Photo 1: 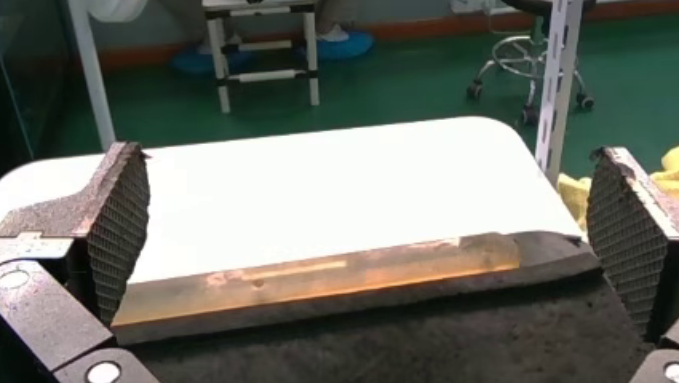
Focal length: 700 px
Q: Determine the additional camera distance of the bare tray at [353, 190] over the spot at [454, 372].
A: 20.6 cm
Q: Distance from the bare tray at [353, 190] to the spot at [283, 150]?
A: 10.7 cm
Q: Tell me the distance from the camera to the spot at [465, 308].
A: 56.5 cm
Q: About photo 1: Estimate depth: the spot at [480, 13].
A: 278.9 cm
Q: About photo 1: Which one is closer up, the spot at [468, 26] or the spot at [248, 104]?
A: the spot at [248, 104]
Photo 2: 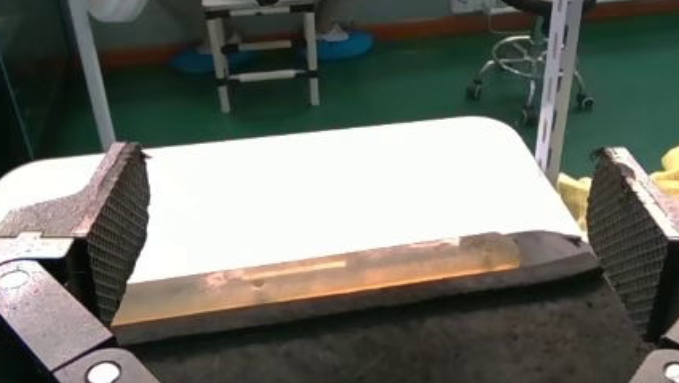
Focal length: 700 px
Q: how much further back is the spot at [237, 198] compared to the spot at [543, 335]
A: 17.0 cm
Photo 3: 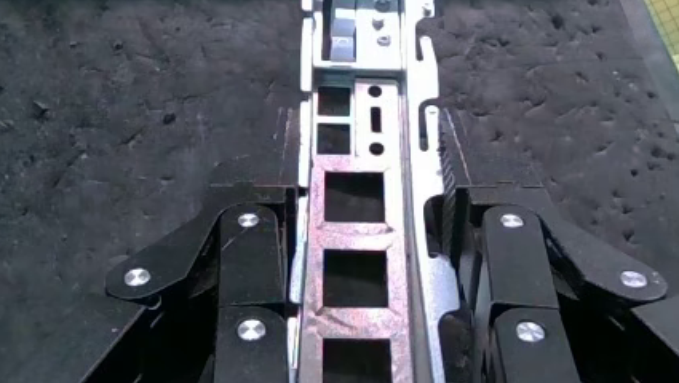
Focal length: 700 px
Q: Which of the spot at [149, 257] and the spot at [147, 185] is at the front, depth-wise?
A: the spot at [149, 257]
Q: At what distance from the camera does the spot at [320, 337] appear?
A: 14.2 cm
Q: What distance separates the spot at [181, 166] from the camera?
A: 17.0 cm
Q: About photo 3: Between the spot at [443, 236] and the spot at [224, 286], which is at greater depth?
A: the spot at [443, 236]
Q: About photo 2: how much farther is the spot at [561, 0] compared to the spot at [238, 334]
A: 12.4 cm
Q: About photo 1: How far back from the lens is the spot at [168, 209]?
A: 69.8 cm
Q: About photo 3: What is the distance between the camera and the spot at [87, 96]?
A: 17.3 cm
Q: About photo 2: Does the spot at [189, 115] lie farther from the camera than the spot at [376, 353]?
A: yep
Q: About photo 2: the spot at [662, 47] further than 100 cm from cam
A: yep
